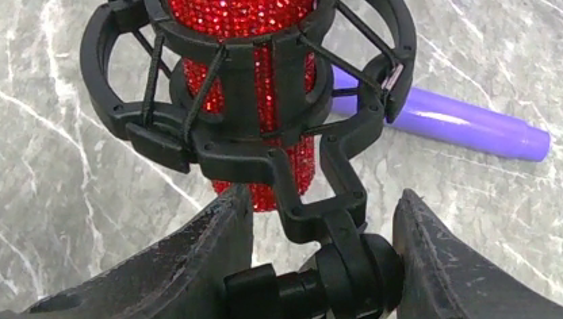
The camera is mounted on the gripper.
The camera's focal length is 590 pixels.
Relative to the camera, is point <121, 295> nearer than point <30, 148>?
A) Yes
B) No
-> A)
Checking: how far is point <234, 211> from my camera right now?
A) 0.062 m
B) 0.124 m
-> B)
Using depth, how far is point <169, 283> from point <33, 180>?
A) 0.687 m
B) 0.370 m
-> B)
Is point <325, 299> set back farther from the camera than point <33, 180>?
A) Yes
B) No
-> B)
Report the depth value at point <169, 283>.
A) 0.088 m
B) 0.062 m
-> A)
please estimate depth for point <169, 296>
A) 0.047 m
B) 0.082 m
C) 0.015 m
D) 0.027 m
-> B)
Say how far point <325, 299> is from point <234, 211>.
A) 0.026 m
B) 0.014 m
-> A)
Based on this photo, what's the distance between point <121, 295> and point <30, 148>?
A) 0.385 m
B) 0.872 m
C) 0.579 m
D) 1.312 m
-> A)
